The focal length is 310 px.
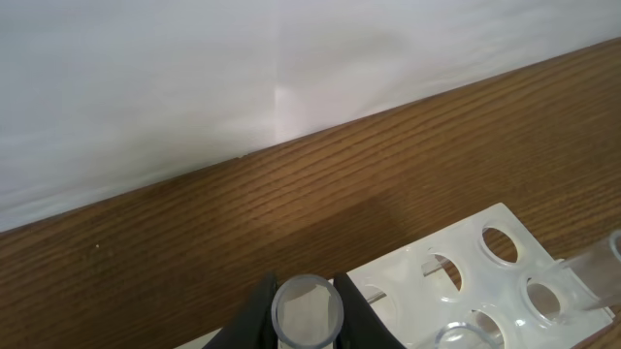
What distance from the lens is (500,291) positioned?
0.119 metres

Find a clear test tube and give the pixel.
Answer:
[308, 312]

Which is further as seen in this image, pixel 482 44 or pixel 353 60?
pixel 482 44

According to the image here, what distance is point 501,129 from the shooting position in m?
0.297

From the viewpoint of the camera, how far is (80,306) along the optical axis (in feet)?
0.638

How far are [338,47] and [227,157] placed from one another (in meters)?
0.122

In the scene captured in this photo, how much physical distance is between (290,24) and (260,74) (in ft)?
0.122

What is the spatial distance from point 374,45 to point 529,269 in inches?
7.15

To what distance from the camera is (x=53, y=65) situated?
15.8cm

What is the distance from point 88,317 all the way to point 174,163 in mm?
114

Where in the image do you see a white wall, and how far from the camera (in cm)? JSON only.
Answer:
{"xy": [194, 79], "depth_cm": 19.5}

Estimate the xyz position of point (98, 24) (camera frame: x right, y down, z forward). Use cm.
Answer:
(-10.1, -7.4, 15.2)

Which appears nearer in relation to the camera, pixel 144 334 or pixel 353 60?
pixel 144 334

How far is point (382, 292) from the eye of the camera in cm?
11.4

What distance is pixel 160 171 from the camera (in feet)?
0.799

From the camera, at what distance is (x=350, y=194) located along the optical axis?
24.9 cm

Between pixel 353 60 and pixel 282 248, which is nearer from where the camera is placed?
pixel 282 248

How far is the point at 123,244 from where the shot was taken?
218mm

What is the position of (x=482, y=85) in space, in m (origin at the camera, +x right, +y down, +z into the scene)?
(0.191, -0.096, 0.334)
